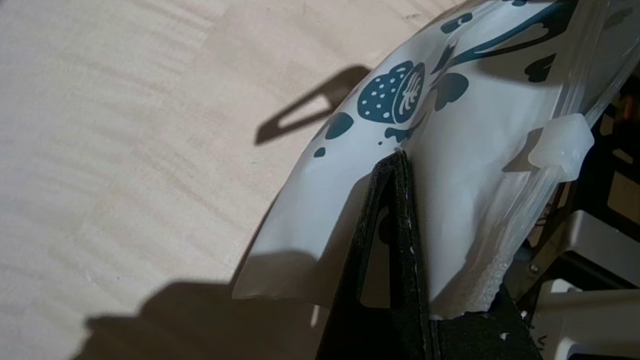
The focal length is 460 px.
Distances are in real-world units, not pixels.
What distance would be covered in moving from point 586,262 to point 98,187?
467 millimetres

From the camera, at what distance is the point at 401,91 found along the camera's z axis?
13.3 cm

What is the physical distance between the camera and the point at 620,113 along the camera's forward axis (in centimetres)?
52.8

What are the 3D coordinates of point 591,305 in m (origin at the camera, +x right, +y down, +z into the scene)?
(0.246, 0.114, 0.393)

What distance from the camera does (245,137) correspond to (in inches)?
9.02

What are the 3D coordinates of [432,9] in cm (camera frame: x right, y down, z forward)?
(7.0, -10.5, 28.0)

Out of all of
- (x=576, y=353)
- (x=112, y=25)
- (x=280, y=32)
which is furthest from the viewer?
(x=576, y=353)

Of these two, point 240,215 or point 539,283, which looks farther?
point 539,283

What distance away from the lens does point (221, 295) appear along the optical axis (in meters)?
0.208

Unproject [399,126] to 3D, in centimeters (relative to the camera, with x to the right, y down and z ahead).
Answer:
(2.3, -1.5, 12.8)

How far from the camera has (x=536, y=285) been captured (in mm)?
488

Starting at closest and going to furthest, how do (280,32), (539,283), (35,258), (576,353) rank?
1. (35,258)
2. (280,32)
3. (576,353)
4. (539,283)

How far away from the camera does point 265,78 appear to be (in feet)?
0.786

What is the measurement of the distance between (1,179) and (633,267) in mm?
556

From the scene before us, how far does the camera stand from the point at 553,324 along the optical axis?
0.434m

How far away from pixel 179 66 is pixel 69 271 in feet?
0.337

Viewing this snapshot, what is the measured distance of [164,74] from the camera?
227 mm

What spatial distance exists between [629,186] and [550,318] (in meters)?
0.204

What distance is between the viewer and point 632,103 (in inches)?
20.31

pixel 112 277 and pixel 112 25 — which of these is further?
pixel 112 25

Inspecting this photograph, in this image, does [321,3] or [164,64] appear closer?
[164,64]

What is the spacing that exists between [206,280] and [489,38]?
15.4cm
